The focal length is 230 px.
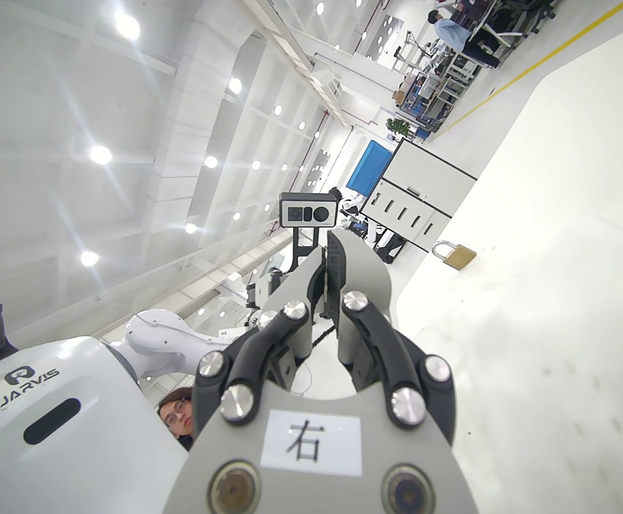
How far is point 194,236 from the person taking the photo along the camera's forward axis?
184.20 inches

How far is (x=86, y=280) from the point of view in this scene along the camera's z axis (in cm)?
314.5

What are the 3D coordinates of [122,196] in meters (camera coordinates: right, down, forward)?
(-2.508, -0.569, 3.097)

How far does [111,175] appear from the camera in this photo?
2846mm

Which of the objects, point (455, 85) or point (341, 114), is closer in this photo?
point (455, 85)

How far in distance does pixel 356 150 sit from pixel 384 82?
173.0 centimetres

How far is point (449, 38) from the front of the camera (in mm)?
3043

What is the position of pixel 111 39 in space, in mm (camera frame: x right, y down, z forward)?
(-1978, -2005, 2157)

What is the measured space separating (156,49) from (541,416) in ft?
12.60

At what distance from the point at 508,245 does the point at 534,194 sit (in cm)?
7.8

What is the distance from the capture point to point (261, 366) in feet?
0.22

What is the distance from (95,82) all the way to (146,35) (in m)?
0.77

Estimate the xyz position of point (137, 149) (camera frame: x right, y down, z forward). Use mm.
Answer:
(-2207, -1162, 2956)

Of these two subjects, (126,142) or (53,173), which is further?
(126,142)

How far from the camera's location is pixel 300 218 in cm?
27.0

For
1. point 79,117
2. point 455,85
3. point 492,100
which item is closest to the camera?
point 79,117

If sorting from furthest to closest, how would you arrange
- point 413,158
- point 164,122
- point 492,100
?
point 164,122, point 492,100, point 413,158

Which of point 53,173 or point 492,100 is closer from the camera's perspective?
point 53,173

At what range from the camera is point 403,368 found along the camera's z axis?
65mm

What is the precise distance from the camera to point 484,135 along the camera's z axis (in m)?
2.37

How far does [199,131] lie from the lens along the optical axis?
11.649 feet

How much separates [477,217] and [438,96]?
5.44 m

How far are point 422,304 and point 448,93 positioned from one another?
5.57 metres
